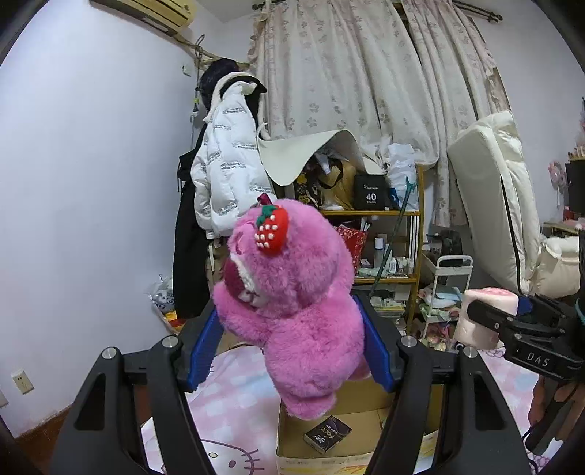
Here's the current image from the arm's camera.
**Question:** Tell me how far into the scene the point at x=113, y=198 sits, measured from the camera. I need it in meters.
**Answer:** Roughly 0.767 meters.

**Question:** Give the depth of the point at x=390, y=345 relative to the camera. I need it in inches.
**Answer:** Close to 2.8 inches.

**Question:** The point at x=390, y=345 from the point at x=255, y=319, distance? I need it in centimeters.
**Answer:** Roughly 5.5 centimeters in a straight line.

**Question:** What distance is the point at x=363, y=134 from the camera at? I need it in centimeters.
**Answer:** The point at x=363, y=134 sits about 117.2 centimeters away.

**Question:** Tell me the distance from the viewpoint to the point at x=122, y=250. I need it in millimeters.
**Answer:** 817 millimeters from the camera.

